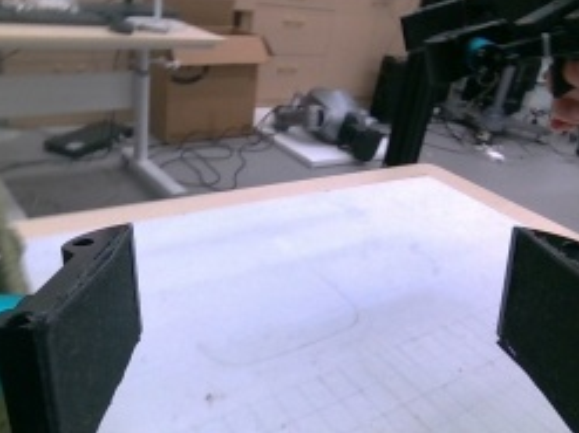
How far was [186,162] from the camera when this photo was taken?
2421mm

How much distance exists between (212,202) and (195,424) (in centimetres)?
35.5

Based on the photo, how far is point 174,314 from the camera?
402mm

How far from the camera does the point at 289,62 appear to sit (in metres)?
3.22

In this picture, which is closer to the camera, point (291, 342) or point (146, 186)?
point (291, 342)

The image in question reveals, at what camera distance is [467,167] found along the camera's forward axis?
2977 mm

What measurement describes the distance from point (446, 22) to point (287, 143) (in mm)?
2456

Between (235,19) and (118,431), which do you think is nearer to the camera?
(118,431)

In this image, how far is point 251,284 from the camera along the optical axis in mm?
455

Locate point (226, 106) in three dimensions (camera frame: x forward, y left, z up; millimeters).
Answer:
(2710, 339, 583)

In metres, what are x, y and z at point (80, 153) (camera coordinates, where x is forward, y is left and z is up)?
(2.263, 0.941, 0.284)

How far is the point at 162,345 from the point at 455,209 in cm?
44.5

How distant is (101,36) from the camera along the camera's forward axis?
4.828 feet

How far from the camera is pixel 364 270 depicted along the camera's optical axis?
50.4 centimetres

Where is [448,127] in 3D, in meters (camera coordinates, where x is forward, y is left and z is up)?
(3.672, -1.126, 0.629)

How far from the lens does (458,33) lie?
0.910ft

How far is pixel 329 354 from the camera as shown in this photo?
15.28 inches

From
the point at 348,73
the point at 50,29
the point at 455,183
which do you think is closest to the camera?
the point at 455,183

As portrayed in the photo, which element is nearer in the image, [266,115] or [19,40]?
[19,40]

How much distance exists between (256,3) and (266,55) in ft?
1.48

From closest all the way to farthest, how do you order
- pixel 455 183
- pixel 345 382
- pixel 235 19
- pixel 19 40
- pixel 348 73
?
pixel 345 382 → pixel 455 183 → pixel 19 40 → pixel 235 19 → pixel 348 73

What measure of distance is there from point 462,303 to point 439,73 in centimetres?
26.2

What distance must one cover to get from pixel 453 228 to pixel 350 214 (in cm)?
12.7
